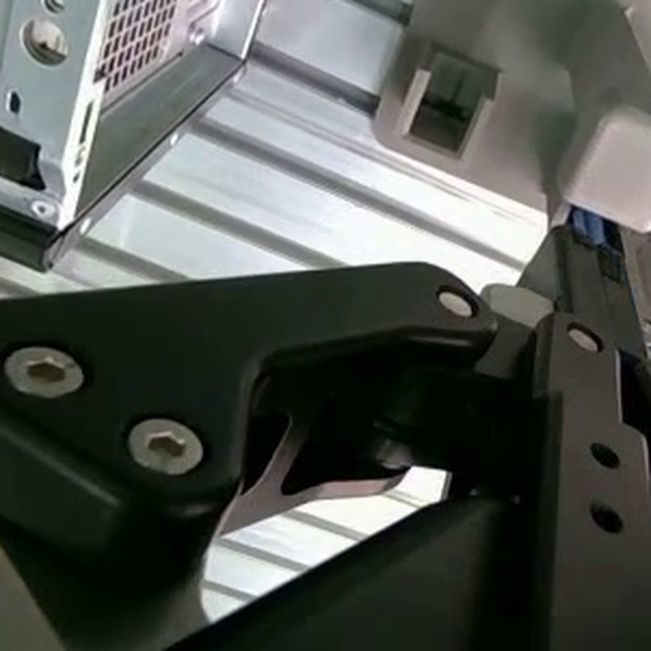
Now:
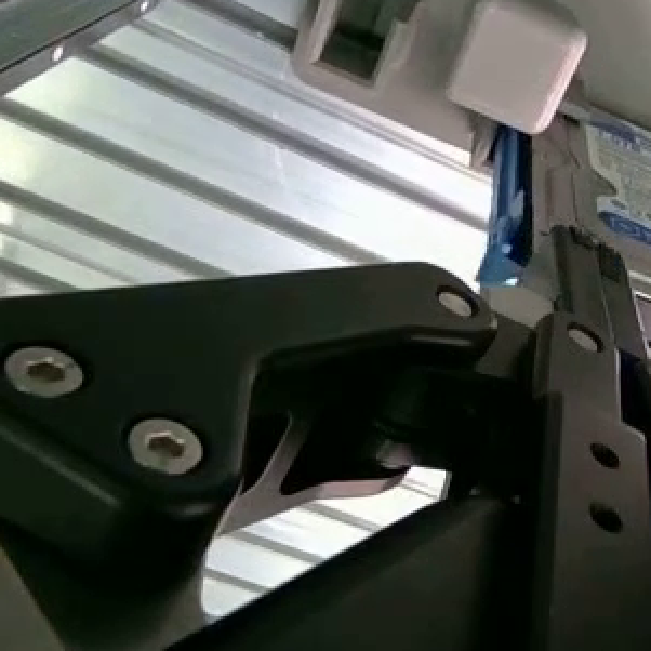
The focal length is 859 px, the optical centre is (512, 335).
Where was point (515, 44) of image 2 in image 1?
[635, 155]
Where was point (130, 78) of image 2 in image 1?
[215, 141]
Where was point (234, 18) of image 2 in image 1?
[318, 86]
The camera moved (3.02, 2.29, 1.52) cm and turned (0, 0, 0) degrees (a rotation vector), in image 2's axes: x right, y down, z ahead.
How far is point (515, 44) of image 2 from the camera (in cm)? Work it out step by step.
Same point in image 1: (635, 155)
Lens distortion: small
Corrected for the turn = (635, 155) rotated by (0, 0, 0) degrees = (635, 155)
Disparity in x = 635 - 515 = 120 px
Pixels from centre = 635 - 512 = 123 px
Depth = (focal length * move right - pixels from centre * move ahead) / disparity = (859 * 3.02 - 123 * 1.52) / 120 = (2594.18 - 186.96) / 120 = 2407.22 / 120 = 20.1 cm
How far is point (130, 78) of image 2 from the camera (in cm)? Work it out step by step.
Same point in image 1: (215, 141)
Lens distortion: small
Corrected for the turn = (215, 141) rotated by (0, 0, 0) degrees = (215, 141)
Disparity in x = 215 - 130 = 85 px
Pixels from centre = 215 - 512 = -297 px
Depth = (focal length * move right - pixels from centre * move ahead) / disparity = (859 * 3.02 - (-297) * 1.52) / 85 = (2594.18 - (-451.44)) / 85 = 3045.62 / 85 = 35.8 cm
